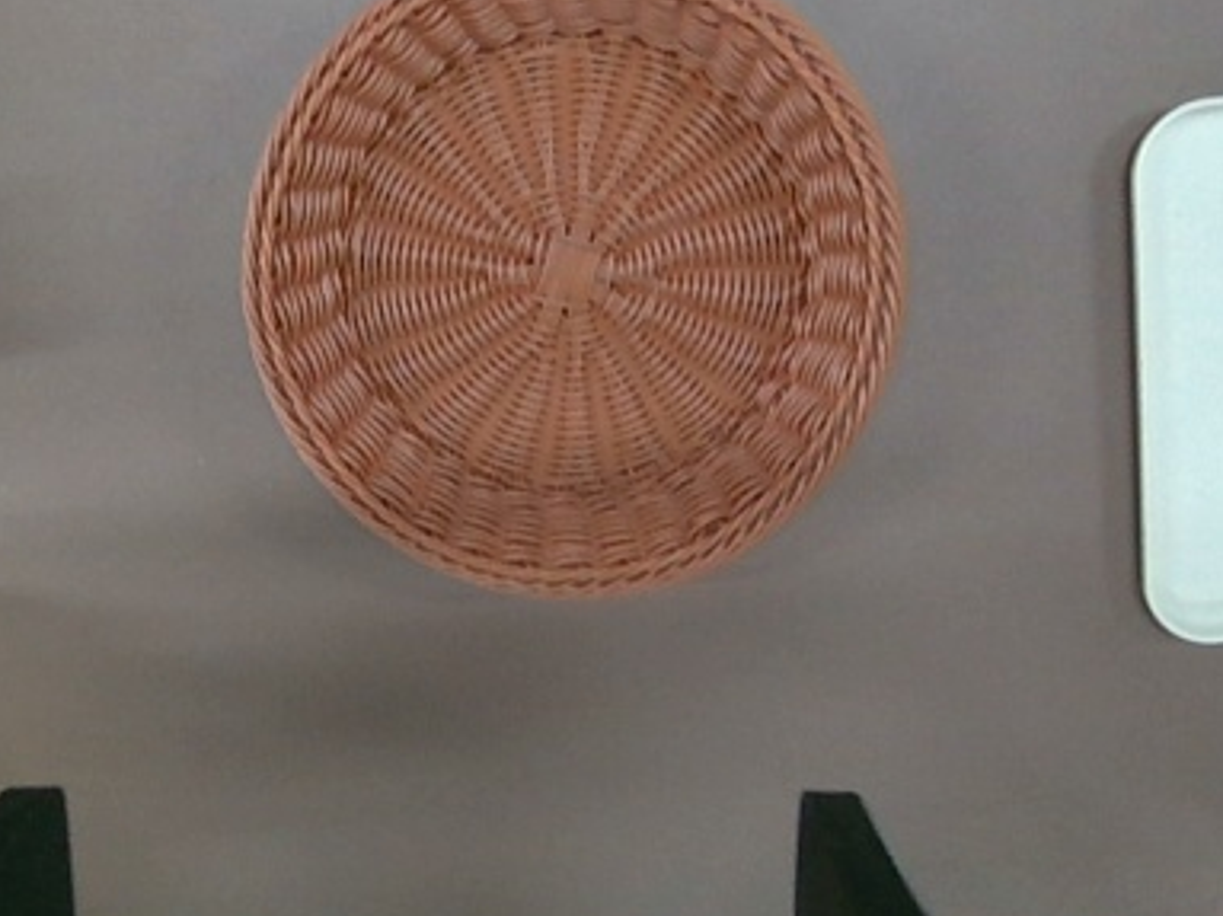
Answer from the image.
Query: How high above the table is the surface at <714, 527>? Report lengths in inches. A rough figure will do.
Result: 2
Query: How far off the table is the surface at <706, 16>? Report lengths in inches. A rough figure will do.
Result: 2
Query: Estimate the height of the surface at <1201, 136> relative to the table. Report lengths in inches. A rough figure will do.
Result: 0
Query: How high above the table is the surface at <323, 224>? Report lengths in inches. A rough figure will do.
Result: 1
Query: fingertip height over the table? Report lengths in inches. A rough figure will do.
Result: 18
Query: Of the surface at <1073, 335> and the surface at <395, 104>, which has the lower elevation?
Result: surface at <1073, 335>
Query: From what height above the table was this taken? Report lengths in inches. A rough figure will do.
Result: 24
